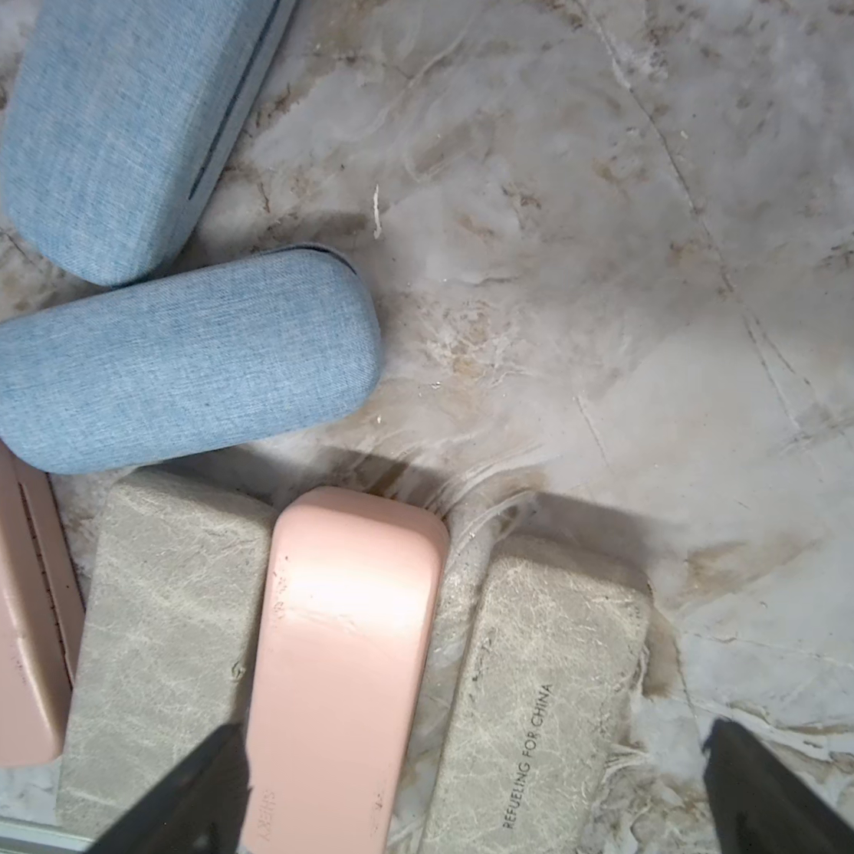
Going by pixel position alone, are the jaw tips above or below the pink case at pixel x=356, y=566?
below

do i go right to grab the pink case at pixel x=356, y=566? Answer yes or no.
no

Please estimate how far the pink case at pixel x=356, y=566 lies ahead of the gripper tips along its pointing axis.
0.100 meters

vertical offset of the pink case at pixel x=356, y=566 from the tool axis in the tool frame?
0.038 meters down

